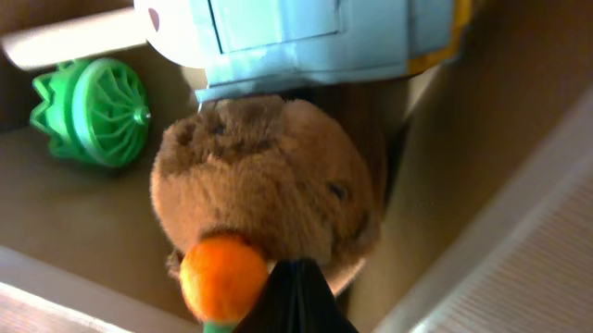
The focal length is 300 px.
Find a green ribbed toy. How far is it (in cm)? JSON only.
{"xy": [93, 111], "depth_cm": 12.4}
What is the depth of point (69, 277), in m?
0.104
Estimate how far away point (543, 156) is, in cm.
7.0
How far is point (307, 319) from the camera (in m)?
0.060
